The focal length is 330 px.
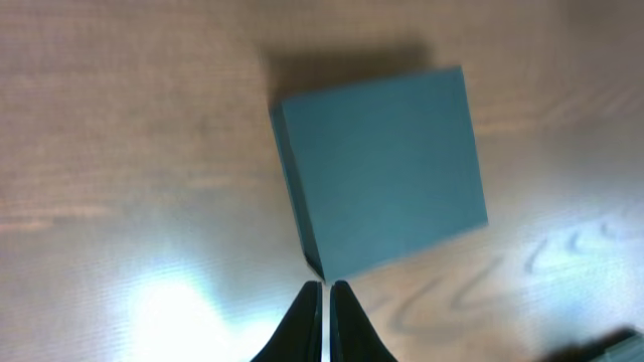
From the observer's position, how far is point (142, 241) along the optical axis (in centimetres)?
34.5

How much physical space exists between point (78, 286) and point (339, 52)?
15.00 inches

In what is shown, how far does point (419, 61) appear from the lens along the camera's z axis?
0.424m

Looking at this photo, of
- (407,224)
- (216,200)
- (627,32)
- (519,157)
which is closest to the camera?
(407,224)

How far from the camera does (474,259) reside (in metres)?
0.471

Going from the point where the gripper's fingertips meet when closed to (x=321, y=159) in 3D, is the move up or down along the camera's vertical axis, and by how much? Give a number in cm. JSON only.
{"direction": "up", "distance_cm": 5.5}

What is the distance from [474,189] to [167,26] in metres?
0.372

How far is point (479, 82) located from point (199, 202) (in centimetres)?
39.9

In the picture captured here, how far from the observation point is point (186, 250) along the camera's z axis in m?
0.358

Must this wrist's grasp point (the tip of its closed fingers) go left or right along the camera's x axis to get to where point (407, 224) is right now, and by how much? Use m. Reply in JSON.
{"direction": "right", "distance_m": 0.086}

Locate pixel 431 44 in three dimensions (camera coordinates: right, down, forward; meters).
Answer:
(0.140, -0.180, 0.428)

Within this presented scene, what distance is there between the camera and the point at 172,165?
0.348m

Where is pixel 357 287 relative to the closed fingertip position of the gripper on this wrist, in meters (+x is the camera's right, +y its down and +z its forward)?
(0.043, 0.102, 0.326)

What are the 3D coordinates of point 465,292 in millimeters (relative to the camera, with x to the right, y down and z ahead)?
(203, 160, 471)

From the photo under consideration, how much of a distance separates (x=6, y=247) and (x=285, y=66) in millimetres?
332

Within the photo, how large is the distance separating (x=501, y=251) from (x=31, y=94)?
1.974ft

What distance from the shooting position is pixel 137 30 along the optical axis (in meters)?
0.330

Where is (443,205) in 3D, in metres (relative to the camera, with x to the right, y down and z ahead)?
(0.127, 0.026, 0.350)

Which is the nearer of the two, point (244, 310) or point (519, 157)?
point (244, 310)

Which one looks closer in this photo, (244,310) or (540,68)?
(244,310)

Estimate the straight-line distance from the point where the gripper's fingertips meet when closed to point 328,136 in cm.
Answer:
22.5

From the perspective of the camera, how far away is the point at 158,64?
338mm

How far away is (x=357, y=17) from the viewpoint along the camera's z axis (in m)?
0.397

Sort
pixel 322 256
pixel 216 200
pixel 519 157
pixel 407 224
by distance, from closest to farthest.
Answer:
pixel 322 256, pixel 407 224, pixel 216 200, pixel 519 157

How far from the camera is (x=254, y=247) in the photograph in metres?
0.379

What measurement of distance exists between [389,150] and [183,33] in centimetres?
24.9

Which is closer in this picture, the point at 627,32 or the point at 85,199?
the point at 85,199
